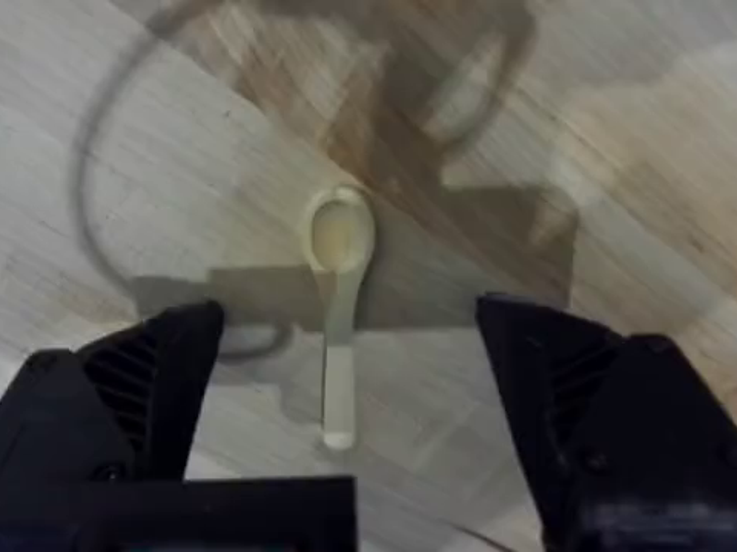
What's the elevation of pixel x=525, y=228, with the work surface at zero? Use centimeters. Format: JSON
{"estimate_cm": 0.0}
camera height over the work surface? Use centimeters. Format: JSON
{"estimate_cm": 18.2}
